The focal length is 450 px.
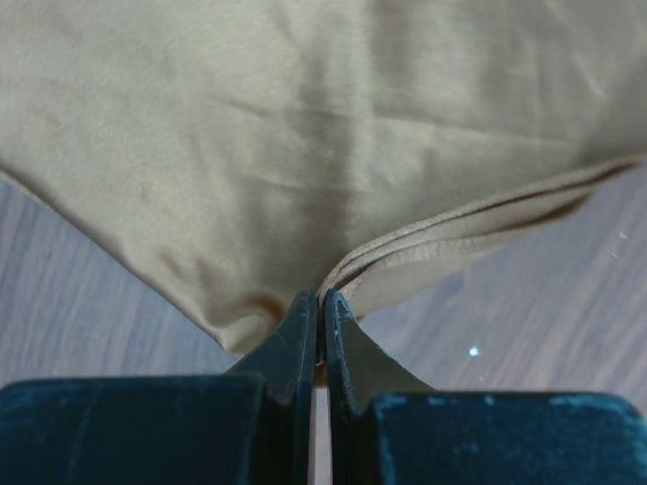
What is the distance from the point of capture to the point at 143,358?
20.3 cm

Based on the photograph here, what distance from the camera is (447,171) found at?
0.679 feet

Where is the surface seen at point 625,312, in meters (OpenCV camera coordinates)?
(0.184, 0.043, 0.270)

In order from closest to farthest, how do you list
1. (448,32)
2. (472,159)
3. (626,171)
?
(448,32)
(472,159)
(626,171)

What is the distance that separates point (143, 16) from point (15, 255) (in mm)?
104

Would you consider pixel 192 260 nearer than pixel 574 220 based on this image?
Yes

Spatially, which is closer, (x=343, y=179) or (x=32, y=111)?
(x=32, y=111)

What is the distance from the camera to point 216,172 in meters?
0.183

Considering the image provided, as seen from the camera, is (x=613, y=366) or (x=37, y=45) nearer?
(x=37, y=45)

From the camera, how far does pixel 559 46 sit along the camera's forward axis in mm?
200

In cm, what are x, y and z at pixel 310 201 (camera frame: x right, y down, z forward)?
(-0.6, -1.8, 19.6)

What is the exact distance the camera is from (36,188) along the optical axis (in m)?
0.169

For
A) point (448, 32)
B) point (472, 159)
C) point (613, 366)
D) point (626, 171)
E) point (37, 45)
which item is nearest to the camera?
point (37, 45)

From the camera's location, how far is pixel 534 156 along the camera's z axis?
216 millimetres

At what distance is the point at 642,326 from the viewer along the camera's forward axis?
0.278 m

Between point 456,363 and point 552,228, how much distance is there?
0.089 m

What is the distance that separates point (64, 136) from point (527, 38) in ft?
0.637

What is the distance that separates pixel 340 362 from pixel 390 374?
10 mm

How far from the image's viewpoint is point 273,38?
0.172 m

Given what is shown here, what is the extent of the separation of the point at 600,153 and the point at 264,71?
0.567 feet

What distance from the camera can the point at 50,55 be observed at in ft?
0.513

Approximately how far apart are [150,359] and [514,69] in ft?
0.688

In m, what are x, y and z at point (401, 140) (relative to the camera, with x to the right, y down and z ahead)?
(0.034, -0.045, 0.197)
